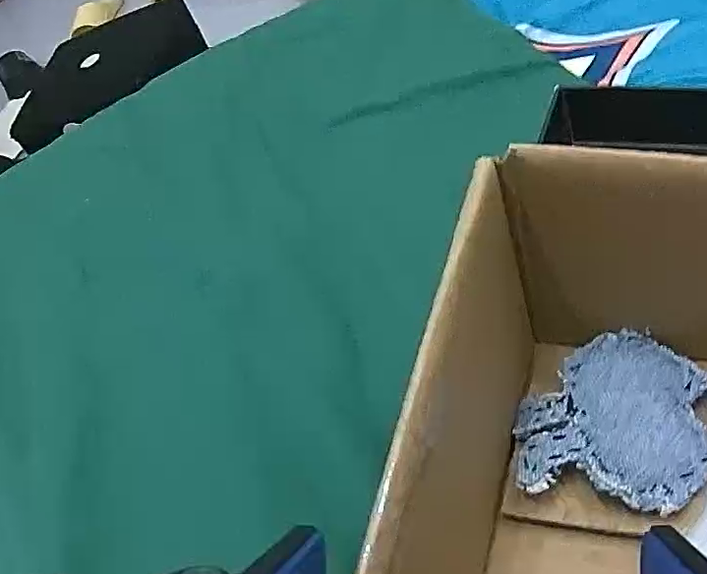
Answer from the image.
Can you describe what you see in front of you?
I'm looking down at a surface covered with a green cloth, with an open cardboard box on the right that has a frayed blue fabric item inside. Behind the box are a black container and a bright blue cloth with a white, orange and navy design. Some black and yellowish objects sit at the top left, and the dark tips of my gripper show along the bottom edge.
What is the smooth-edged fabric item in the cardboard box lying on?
Its edges are frayed; it's on the cardboard bottom.
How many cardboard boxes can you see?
I can see one cardboard box.
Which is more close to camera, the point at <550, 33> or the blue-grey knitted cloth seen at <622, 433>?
The blue-grey knitted cloth seen at <622, 433>.
